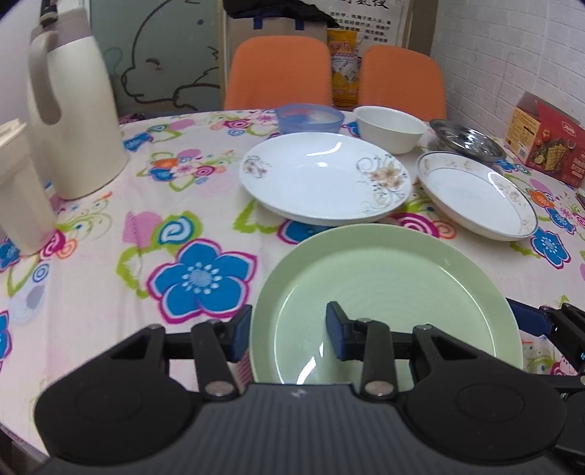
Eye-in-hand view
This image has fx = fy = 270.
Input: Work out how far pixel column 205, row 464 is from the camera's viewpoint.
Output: About 3.5 cm.
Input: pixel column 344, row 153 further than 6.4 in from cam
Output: Yep
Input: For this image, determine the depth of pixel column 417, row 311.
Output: It's 17.3 cm away.
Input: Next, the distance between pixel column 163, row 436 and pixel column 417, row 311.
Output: Approximately 17.2 cm.
